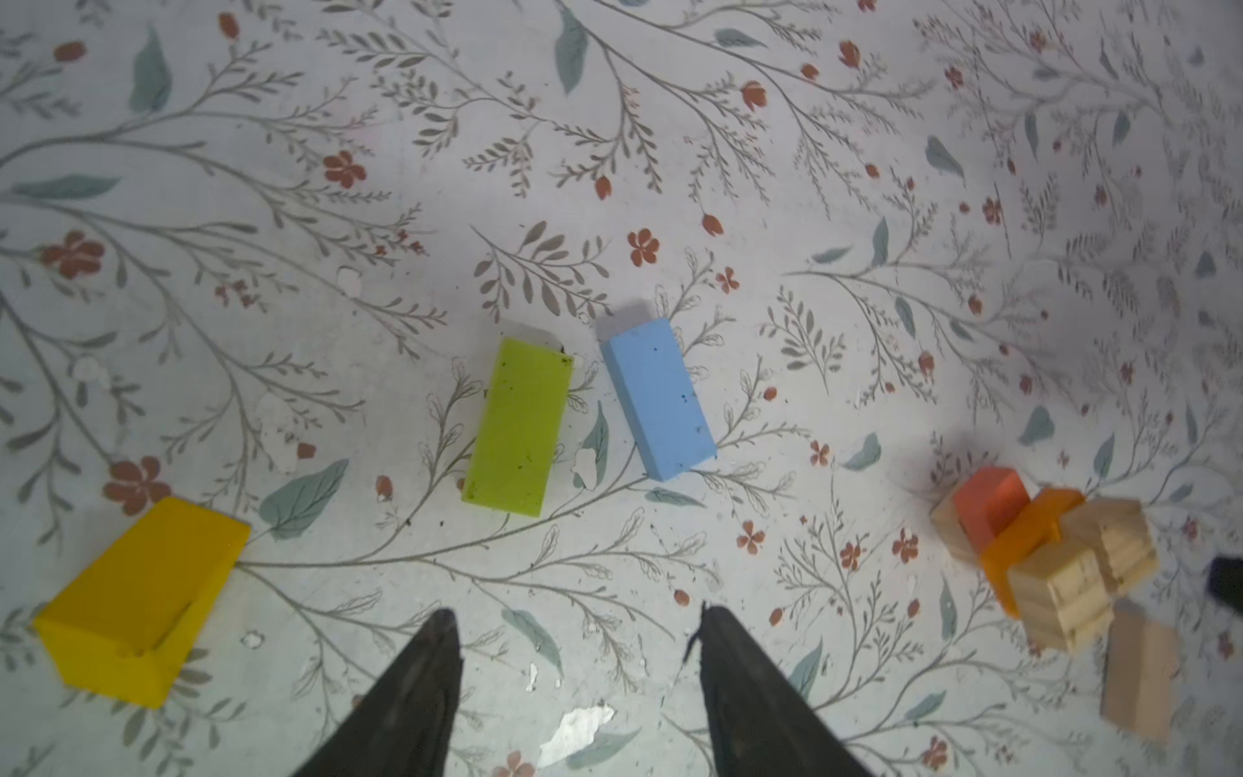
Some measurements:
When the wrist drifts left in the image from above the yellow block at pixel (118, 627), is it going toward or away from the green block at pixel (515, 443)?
Away from
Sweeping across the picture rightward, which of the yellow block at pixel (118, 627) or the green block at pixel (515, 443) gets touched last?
The green block
